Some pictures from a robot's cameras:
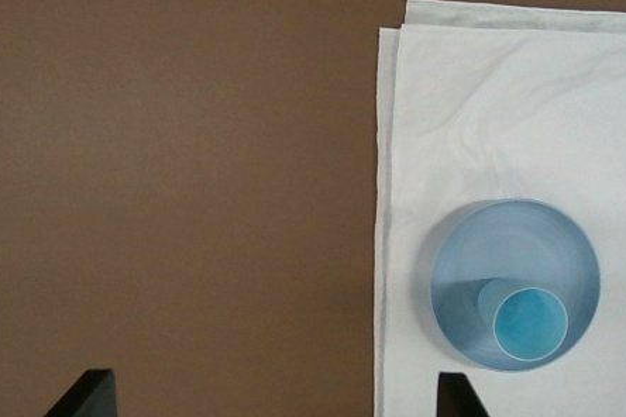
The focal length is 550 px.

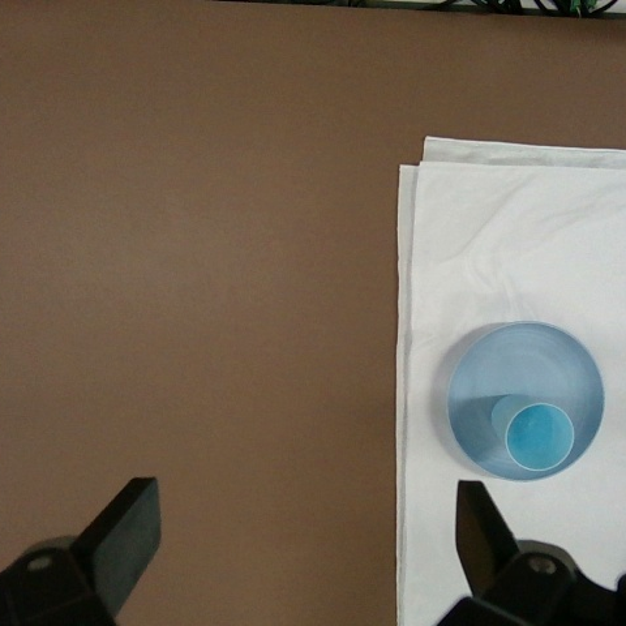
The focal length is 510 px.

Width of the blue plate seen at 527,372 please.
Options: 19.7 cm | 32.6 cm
19.7 cm
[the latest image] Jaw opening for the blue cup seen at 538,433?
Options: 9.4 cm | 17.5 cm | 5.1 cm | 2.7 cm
9.4 cm
